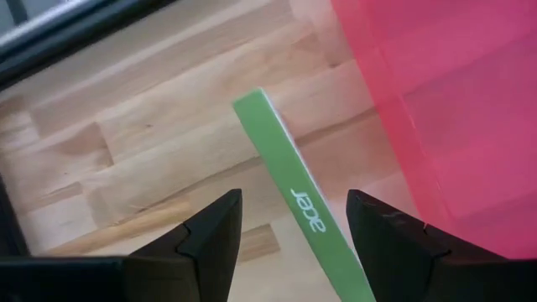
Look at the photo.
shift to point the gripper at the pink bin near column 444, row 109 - Right by 11.3 centimeters, then up by 1.9 centimeters
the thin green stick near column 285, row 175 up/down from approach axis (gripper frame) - Up by 0.5 centimeters
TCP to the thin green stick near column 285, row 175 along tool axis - 1.4 centimeters
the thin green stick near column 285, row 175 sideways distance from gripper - Left by 0.3 centimeters
